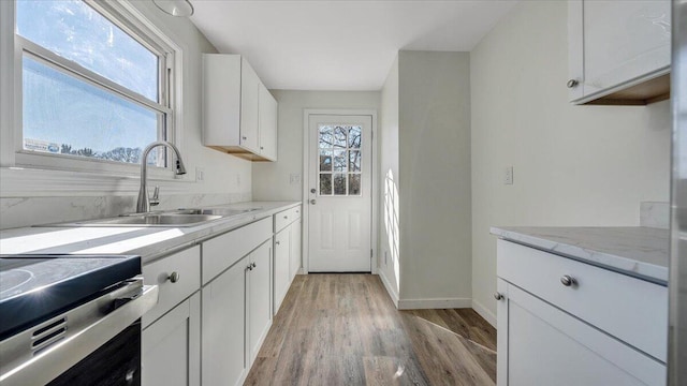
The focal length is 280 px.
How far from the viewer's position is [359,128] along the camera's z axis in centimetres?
360

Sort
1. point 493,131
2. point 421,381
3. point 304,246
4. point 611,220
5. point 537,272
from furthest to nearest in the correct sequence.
point 304,246 > point 493,131 > point 421,381 > point 611,220 > point 537,272

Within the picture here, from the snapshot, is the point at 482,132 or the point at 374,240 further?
the point at 374,240

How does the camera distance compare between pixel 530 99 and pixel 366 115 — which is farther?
pixel 366 115

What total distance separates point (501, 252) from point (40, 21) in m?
1.98

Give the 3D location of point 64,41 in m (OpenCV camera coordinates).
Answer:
(-1.19, -0.65, 1.20)

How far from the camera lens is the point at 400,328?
2.10 m

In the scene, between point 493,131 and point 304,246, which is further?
point 304,246

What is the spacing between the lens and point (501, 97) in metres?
2.07

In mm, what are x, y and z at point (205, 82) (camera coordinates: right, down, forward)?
(-1104, -889, 2264)

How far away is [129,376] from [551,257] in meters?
1.04

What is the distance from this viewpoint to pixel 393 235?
277 cm

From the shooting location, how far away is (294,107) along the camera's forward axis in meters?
3.57

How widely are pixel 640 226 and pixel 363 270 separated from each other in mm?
2761

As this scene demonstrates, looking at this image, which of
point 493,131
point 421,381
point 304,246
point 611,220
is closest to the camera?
point 611,220

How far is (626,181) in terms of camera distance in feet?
3.82

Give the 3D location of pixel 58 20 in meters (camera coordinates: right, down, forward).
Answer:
(-1.19, -0.72, 1.18)

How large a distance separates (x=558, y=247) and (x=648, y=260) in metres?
0.20

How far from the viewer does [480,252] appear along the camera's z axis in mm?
2346

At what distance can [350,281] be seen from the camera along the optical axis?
3.23 meters

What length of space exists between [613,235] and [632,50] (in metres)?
0.55

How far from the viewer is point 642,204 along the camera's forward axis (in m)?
1.07

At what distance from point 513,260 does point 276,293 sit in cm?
176
